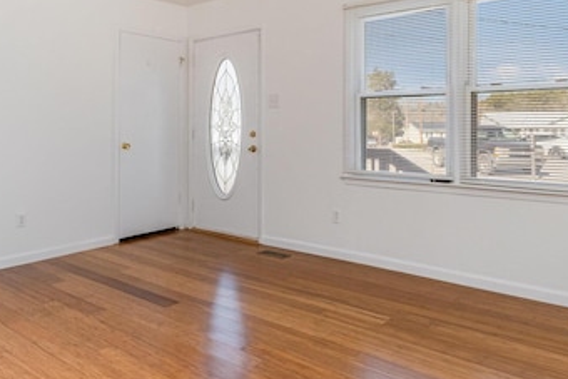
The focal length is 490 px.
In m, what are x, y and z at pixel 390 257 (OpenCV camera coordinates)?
(0.85, 0.53, 4.18)

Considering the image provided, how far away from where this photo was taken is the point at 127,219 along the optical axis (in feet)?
16.1

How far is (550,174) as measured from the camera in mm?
3464

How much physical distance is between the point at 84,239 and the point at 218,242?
1.29 meters

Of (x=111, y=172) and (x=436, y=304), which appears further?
(x=111, y=172)

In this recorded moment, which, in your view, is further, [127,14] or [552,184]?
[127,14]

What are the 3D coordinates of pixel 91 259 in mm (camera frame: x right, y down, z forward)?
(-1700, 601, 4239)

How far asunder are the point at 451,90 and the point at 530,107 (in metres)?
0.54

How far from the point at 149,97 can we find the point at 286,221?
1933 millimetres

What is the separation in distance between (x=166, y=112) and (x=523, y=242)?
3549 mm

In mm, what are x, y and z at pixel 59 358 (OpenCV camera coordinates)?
(-1159, 852, 2530)

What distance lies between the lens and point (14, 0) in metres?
3.75

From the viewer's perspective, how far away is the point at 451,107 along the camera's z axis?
3.78m

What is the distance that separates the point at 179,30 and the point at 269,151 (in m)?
1.80

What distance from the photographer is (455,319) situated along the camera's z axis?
10.5 feet

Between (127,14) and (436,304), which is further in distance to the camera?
(127,14)

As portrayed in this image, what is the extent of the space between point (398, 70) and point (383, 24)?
0.43 metres

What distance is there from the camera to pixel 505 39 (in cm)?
351

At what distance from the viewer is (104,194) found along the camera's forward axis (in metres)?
4.65

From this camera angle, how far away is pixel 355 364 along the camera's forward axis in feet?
8.49

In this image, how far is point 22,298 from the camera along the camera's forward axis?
130 inches
